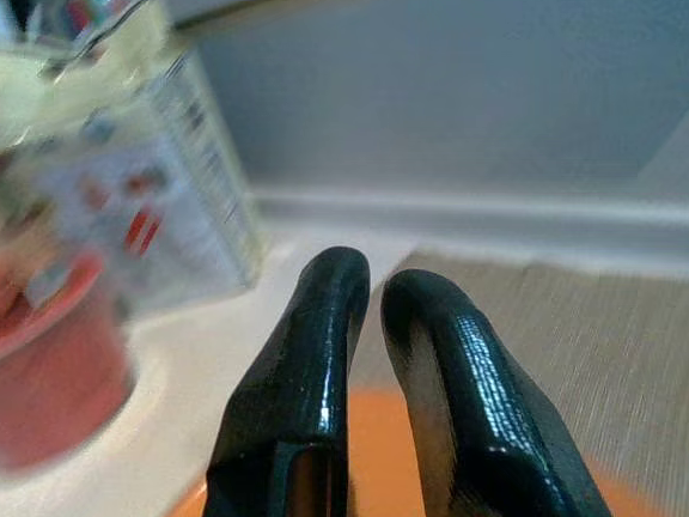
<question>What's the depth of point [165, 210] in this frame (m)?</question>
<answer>0.344 m</answer>
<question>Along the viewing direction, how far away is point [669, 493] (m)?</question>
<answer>0.181 m</answer>
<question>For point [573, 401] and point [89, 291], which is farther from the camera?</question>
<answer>point [89, 291]</answer>
